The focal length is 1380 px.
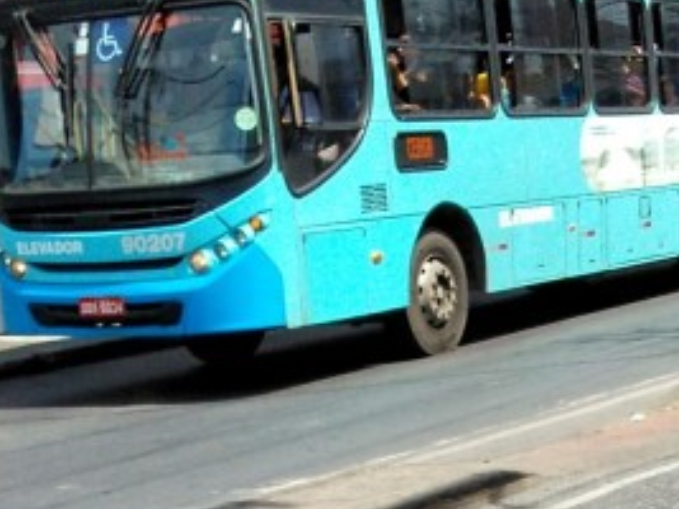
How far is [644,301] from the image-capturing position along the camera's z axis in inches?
569

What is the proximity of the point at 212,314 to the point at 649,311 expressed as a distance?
5.45 meters

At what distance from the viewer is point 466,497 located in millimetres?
6524

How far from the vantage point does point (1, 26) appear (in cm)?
1059

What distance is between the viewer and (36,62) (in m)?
10.3

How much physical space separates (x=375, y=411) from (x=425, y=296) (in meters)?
2.26

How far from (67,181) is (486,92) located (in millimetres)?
3839

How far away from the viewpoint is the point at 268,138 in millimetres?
9670

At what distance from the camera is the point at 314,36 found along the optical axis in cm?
1014

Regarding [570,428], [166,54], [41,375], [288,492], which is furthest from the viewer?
[41,375]

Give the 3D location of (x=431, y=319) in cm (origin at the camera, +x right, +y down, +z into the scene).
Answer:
(76, 54, 1145)

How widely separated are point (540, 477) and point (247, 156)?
12.1 ft

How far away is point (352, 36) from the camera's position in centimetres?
1055

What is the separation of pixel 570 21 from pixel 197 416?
18.6 feet

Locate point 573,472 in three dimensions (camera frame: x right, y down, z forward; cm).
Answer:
(120, 111, 701)

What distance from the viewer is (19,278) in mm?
10513

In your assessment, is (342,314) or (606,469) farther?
(342,314)

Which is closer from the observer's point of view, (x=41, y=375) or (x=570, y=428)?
(x=570, y=428)

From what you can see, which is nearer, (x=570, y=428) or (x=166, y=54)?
(x=570, y=428)

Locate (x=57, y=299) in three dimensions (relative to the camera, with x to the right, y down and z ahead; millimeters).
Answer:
(-2059, 322, 10291)

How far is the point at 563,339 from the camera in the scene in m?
12.0

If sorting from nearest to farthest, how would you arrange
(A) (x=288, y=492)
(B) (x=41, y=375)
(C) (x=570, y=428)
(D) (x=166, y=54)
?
1. (A) (x=288, y=492)
2. (C) (x=570, y=428)
3. (D) (x=166, y=54)
4. (B) (x=41, y=375)

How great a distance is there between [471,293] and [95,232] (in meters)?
3.66
